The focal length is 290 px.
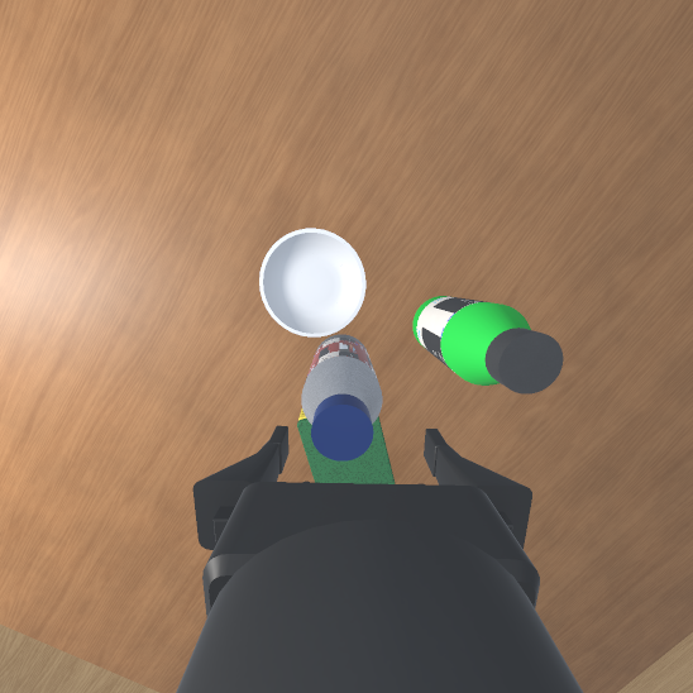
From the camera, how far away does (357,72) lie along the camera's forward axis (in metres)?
0.21

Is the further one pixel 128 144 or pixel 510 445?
pixel 510 445

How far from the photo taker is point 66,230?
23.2 centimetres

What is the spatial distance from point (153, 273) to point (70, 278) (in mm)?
71

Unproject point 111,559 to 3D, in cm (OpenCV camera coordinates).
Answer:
(-25.1, 22.8, 30.6)

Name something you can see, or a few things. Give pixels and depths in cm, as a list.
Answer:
- bottle (342, 388): 15.2 cm
- bowl (312, 282): 24.1 cm

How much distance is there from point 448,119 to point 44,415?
1.431ft

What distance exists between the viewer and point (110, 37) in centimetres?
20.3

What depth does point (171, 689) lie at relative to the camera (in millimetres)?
351

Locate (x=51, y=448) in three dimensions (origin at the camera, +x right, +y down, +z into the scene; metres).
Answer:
(-0.286, 0.098, 0.275)

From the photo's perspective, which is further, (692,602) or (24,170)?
(692,602)

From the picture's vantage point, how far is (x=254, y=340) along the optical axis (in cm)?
25.5

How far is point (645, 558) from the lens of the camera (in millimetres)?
318

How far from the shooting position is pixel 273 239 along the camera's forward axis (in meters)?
0.24

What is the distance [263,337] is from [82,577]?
0.34 meters

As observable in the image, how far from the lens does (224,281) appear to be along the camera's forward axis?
24.3 centimetres

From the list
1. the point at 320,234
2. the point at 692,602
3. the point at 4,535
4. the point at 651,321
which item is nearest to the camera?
the point at 320,234

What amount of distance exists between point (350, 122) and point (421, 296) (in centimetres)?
14.6
